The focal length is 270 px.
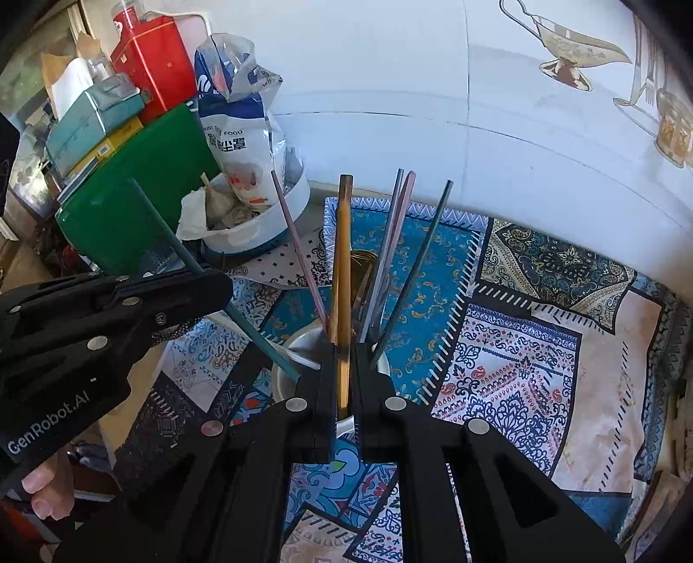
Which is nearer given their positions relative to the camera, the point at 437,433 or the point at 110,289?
the point at 437,433

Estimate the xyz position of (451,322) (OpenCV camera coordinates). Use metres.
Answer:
(0.132, 0.043, 0.294)

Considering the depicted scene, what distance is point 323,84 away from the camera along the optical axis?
265mm

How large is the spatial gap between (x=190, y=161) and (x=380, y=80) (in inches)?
13.10

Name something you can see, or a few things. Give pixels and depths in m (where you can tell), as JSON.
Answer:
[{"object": "tan wooden chopstick", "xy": [344, 269]}, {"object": "dark green chopstick", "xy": [186, 255]}, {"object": "round metal utensil cup", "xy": [303, 346], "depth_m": 0.220}]

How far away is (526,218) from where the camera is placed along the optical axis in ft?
0.885

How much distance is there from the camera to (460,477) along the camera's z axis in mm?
57

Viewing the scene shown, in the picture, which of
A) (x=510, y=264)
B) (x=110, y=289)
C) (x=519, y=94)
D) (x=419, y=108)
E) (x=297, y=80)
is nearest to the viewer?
(x=110, y=289)

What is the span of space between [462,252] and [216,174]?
0.437 m

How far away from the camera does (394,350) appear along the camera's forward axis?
0.291 meters

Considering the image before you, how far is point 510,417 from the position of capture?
0.714ft

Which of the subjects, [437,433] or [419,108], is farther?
[419,108]

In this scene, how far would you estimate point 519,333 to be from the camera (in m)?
0.262

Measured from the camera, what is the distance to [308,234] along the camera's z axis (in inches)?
15.95

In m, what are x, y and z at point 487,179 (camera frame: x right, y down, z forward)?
(0.177, -0.128, 0.266)

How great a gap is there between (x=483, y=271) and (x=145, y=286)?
0.360 m

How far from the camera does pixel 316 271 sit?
0.374 metres

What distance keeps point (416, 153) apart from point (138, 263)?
1.490 ft
